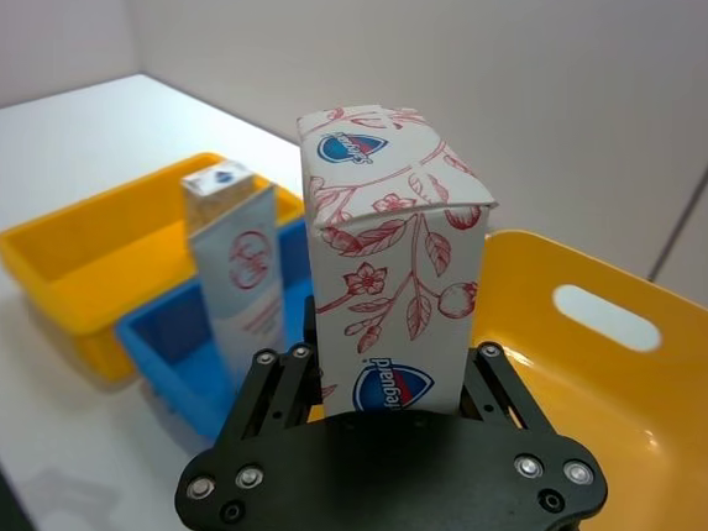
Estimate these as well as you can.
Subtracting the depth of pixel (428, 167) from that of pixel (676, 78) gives 0.278 metres.
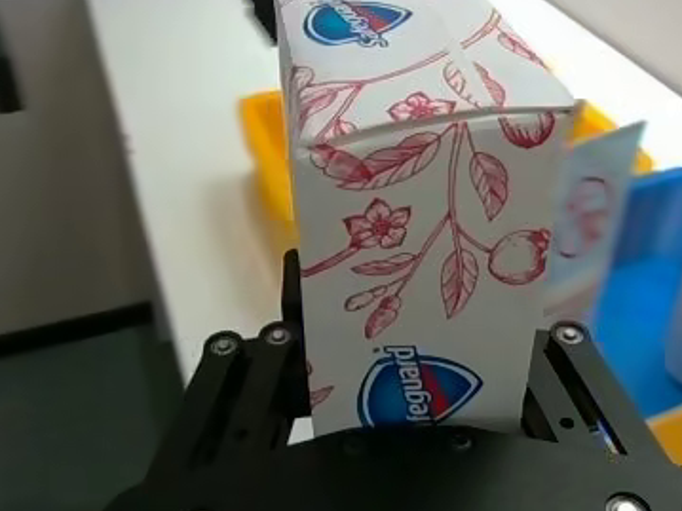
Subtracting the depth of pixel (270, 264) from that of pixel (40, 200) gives 0.656 metres.
